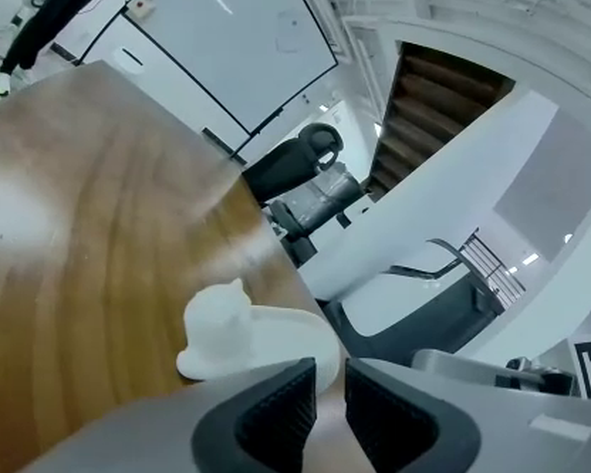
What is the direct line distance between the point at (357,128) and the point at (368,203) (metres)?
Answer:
2.582
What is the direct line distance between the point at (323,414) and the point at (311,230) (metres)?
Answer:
2.168
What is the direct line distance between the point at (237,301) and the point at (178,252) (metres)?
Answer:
0.118
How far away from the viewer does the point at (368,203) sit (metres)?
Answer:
1.927
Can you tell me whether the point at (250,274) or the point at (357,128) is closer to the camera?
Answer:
point at (250,274)
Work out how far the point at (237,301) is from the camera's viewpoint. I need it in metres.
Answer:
0.180
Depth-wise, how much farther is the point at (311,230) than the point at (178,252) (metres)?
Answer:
2.108
